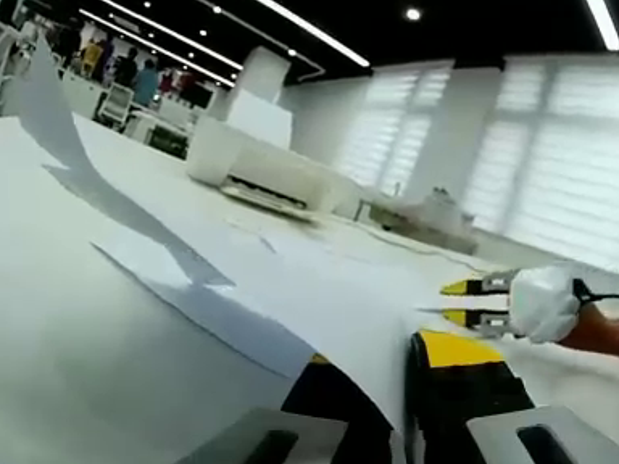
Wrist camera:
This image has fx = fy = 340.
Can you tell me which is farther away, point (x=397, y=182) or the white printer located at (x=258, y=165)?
point (x=397, y=182)
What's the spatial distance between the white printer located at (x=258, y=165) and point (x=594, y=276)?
2.28m
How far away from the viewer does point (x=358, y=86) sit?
5.00m
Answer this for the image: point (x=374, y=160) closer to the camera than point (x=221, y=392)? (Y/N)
N
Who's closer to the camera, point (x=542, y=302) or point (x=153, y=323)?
point (x=153, y=323)
